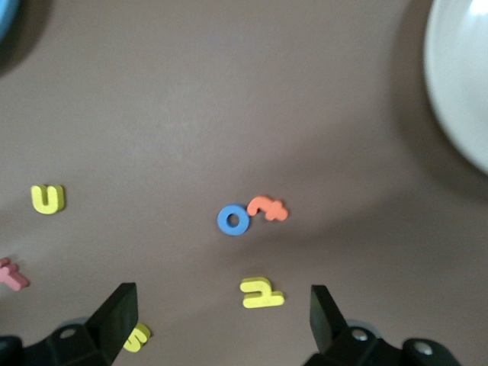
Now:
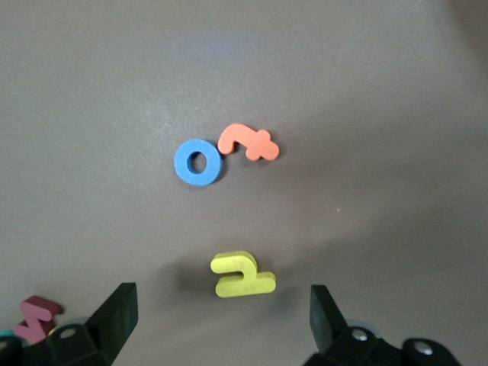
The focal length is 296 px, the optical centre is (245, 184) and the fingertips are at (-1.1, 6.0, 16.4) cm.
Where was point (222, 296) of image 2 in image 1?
[247, 307]
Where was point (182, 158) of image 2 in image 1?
[223, 217]
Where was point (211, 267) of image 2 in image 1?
[240, 287]
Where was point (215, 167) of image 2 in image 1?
[245, 223]
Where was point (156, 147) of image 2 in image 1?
[205, 210]
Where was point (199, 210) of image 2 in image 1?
[233, 250]
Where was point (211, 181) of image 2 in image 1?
[242, 233]
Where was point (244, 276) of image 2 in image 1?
[262, 294]
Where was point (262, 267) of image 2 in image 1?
[275, 288]
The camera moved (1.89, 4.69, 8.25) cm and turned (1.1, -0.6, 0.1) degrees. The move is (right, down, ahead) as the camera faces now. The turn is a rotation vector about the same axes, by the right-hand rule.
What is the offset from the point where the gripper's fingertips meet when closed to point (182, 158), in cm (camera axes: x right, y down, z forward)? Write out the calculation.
Same point in image 1: (223, 217)
Lens distortion: small
Corrected for the turn = (223, 217) rotated by (-1.1, 0.6, -0.1) degrees = (226, 223)
Disparity in y = 223 − 158 = 65 px
Pixels from centre = 223 − 184 = 39 px
Depth = (focal length × move down − pixels from centre × move ahead) ÷ disparity = (296 × 4.69 − 39 × 8.25) ÷ 65 = (1388.24 − 321.75) ÷ 65 = 1066.49 ÷ 65 = 16.4 cm
Right of the camera = (x − centre x) × depth ÷ focal length = (182 − 245) × 16.4 ÷ 296 = -3.5 cm
Down from the camera = (y − centre y) × depth ÷ focal length = (158 − 184) × 16.4 ÷ 296 = -1.4 cm
Offset = (right, down, depth) − fingertips = (-3.5, -1.4, 16.4) − (-1.1, 6.0, 16.4) = (-2.4, -7.4, 0.0) cm
Between the fingers? no
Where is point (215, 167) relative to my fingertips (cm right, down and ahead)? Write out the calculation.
Same point in image 1: (245, 223)
Lens distortion: small
Corrected for the turn = (245, 223) rotated by (-1.1, 0.6, -0.1) degrees = (248, 229)
Disparity in y = 229 − 167 = 62 px
Pixels from centre = 229 − 184 = 45 px
Depth = (focal length × move down − pixels from centre × move ahead) ÷ disparity = (296 × 4.69 − 45 × 8.25) ÷ 62 = (1388.24 − 371.25) ÷ 62 = 1016.99 ÷ 62 = 16.4 cm
Right of the camera = (x − centre x) × depth ÷ focal length = (215 − 245) × 16.4 ÷ 296 = -1.7 cm
Down from the camera = (y − centre y) × depth ÷ focal length = (167 − 184) × 16.4 ÷ 296 = -0.9 cm
Offset = (right, down, depth) − fingertips = (-1.7, -0.9, 16.4) − (-1.1, 6.0, 16.4) = (-0.6, -6.9, 0.0) cm
Between the fingers? no
